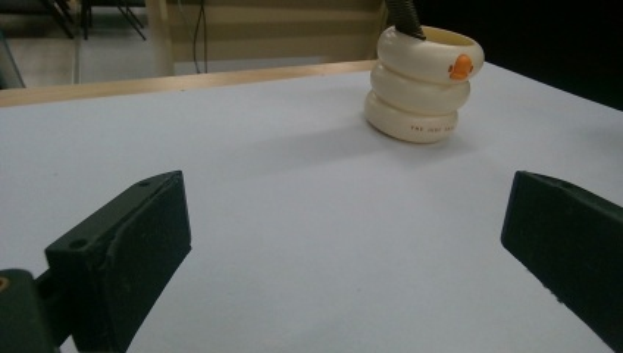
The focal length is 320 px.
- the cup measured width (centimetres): 10
